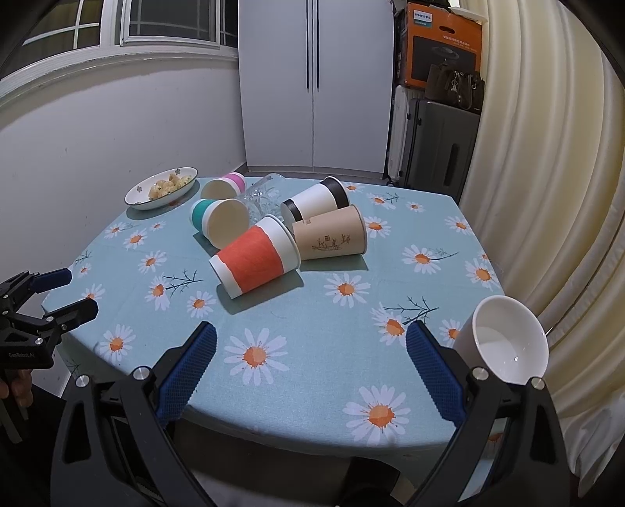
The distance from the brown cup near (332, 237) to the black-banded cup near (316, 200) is 8 centimeters.
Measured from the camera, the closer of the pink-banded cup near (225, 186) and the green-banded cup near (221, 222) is the green-banded cup.
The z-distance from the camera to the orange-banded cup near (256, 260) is 26 centimeters.
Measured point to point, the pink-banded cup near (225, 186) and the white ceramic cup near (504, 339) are 47 centimeters apart.
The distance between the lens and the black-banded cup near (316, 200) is 35 centimeters.
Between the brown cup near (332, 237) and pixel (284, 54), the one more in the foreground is the brown cup near (332, 237).
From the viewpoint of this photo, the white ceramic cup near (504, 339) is 19 centimeters away.
